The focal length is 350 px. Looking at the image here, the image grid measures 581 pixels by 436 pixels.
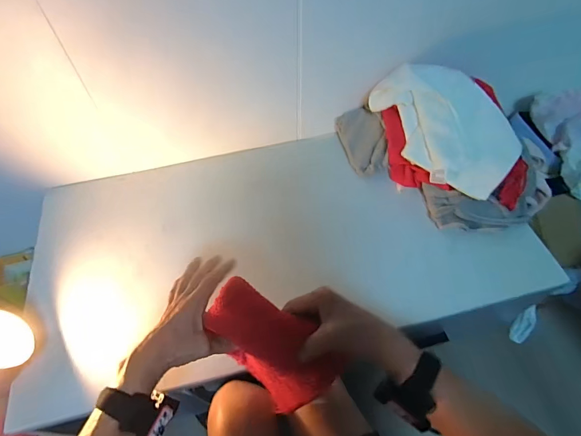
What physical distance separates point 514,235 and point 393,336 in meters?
0.45

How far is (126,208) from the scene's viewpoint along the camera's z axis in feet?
2.42

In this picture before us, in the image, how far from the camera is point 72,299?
0.61 metres

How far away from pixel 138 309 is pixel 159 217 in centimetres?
19.4

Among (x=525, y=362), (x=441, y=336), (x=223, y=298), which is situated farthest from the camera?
(x=525, y=362)

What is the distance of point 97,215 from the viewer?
2.362 feet

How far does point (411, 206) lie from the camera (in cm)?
74.2

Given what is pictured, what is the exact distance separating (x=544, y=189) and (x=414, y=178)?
0.30m

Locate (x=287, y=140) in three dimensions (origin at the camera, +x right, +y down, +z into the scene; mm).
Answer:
(-8, -187, 856)

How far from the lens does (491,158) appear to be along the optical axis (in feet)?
2.18

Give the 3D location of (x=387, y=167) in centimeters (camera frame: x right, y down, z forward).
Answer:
(21.4, -11.3, 78.5)

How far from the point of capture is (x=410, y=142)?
2.374 ft

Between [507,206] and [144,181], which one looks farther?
[144,181]

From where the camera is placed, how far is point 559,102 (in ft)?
2.71

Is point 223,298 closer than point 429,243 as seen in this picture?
Yes

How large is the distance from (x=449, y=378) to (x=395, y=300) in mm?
251

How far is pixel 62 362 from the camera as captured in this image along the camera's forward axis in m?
0.60

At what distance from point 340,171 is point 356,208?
0.363ft

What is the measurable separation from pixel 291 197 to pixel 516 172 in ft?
1.45

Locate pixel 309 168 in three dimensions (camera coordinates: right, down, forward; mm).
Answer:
(44, -116, 831)

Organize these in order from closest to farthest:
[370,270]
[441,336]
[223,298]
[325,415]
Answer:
[223,298] → [325,415] → [370,270] → [441,336]

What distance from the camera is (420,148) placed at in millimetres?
710

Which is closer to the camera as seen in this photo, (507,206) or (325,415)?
(325,415)
